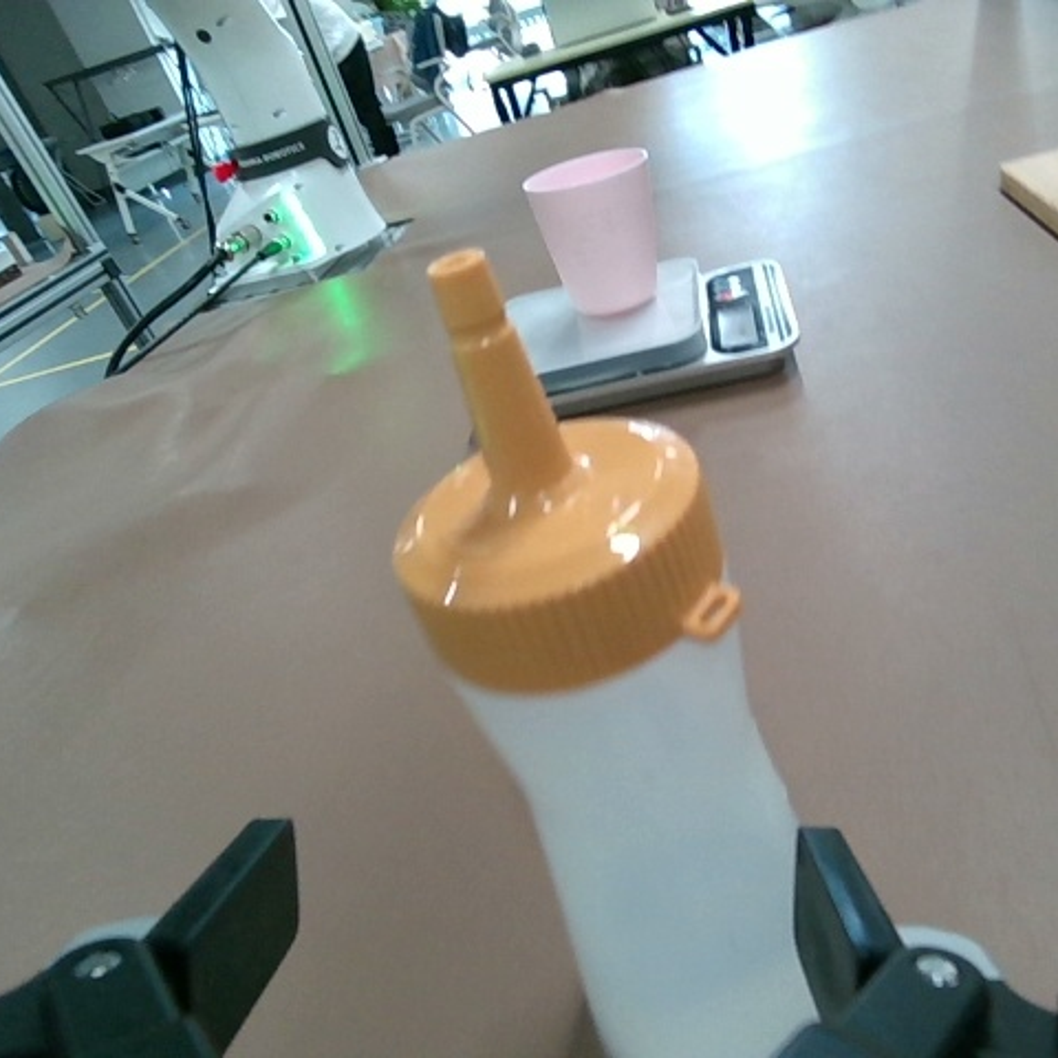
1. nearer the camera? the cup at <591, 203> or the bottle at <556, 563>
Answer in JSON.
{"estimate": "bottle"}
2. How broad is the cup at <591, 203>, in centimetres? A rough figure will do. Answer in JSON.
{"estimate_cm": 7}
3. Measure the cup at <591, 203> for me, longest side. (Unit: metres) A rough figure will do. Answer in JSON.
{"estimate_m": 0.10}
